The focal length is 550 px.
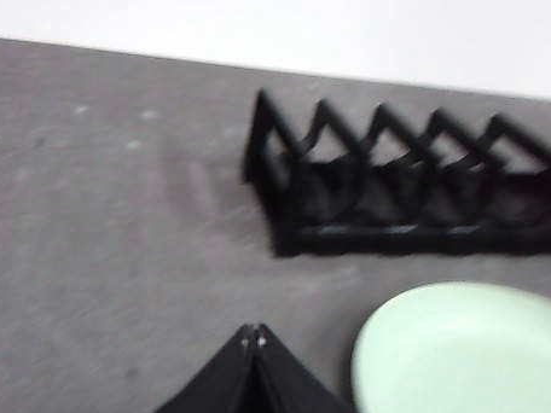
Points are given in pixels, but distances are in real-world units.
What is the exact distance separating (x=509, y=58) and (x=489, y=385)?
66.7 centimetres

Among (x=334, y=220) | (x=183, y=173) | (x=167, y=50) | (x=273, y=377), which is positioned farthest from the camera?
(x=167, y=50)

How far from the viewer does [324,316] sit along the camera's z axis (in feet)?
1.110

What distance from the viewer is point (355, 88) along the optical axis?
75.8 centimetres

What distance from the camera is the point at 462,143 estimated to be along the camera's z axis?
451 mm

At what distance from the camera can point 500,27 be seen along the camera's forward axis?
2.690ft

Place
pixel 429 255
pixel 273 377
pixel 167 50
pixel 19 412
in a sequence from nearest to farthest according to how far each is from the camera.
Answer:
pixel 273 377 < pixel 19 412 < pixel 429 255 < pixel 167 50

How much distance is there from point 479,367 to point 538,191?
28.1 centimetres

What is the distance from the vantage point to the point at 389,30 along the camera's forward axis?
30.79 inches

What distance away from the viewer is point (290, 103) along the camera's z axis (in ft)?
2.168

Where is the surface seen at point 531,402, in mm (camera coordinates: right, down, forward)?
(142, 110, 308)

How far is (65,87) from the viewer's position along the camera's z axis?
569 mm

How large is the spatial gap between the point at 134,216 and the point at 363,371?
19.9 cm

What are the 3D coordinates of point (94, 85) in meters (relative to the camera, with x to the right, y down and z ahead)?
(-0.193, -0.130, 0.587)

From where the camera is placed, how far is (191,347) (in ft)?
0.962

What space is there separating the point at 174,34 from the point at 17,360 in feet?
1.775

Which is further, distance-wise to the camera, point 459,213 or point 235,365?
point 459,213

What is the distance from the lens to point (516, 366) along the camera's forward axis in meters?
0.332

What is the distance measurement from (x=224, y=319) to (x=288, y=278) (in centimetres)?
6.3

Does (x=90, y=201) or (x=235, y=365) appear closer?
(x=235, y=365)

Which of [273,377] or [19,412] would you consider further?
[19,412]

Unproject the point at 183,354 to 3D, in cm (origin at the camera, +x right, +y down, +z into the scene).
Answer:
(-4.9, 7.9, 28.8)
